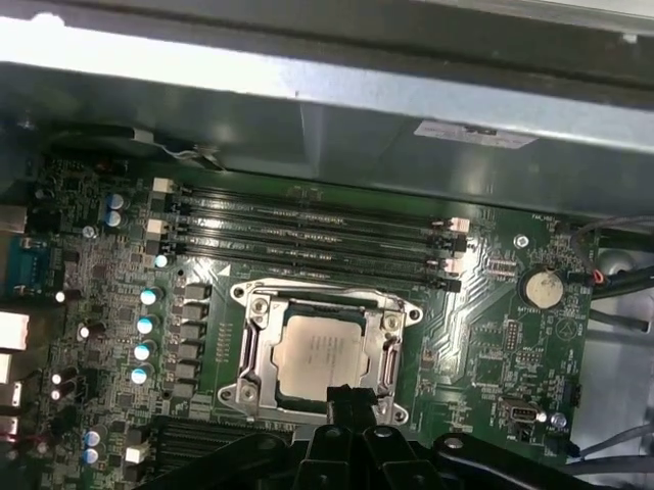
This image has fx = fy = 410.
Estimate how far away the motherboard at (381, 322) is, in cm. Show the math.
Real size ≈ 29.0 cm
Endpoints: (22, 322), (586, 322)
Size in the image = 586 - 22 = 564 px
Depth = focal length * real size / size in the image = 410 * 29.0 / 564 = 21.1 cm
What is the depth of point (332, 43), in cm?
6.7
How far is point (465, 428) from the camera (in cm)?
22.4
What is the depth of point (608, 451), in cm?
23.7
